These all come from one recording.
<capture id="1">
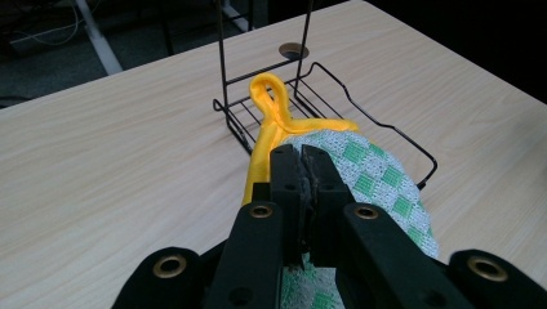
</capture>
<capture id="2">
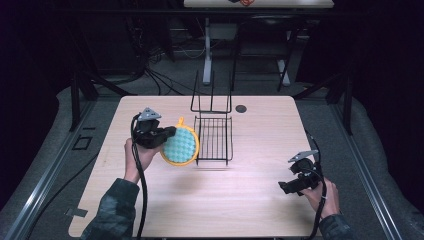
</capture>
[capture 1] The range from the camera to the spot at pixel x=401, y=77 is 43.4 centimetres.
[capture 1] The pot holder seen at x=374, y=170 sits 13.7 centimetres from the camera.
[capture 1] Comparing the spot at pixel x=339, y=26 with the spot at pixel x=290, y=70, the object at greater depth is the spot at pixel x=339, y=26.
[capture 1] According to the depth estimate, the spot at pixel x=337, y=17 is 53.0 centimetres from the camera.
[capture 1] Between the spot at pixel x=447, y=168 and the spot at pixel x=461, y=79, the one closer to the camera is the spot at pixel x=447, y=168.
